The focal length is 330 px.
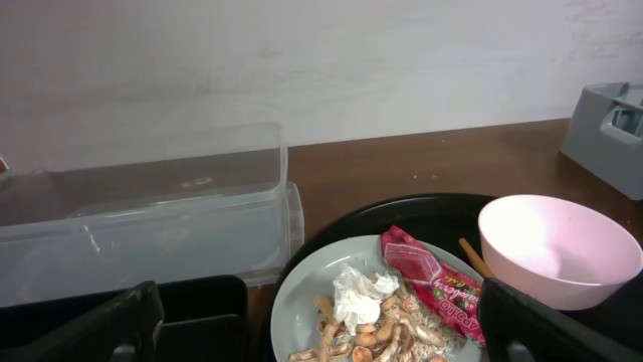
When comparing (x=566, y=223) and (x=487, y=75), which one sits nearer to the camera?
(x=566, y=223)

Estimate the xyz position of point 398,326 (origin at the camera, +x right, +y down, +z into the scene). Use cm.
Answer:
(5.9, 11.3, 25.3)

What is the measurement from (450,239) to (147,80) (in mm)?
533

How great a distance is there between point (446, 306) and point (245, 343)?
0.533 ft

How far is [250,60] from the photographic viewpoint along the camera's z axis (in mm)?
547

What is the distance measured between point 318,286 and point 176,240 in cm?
14.0

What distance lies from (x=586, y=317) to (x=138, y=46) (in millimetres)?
665

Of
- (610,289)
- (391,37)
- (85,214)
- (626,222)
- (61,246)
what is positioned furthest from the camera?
(391,37)

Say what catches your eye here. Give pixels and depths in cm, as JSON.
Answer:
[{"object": "white crumpled tissue", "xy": [357, 293], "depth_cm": 26.9}]

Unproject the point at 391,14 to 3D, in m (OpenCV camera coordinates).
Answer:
(0.113, -0.274, 0.532)

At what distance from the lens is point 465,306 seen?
0.257 metres

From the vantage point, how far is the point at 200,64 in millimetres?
545

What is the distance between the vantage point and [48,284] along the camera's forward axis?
0.319m

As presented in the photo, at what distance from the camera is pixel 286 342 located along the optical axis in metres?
0.248

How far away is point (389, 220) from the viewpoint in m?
0.399

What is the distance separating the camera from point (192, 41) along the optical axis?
20.76 inches

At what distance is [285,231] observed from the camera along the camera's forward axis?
12.94 inches

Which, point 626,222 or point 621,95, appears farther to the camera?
point 621,95
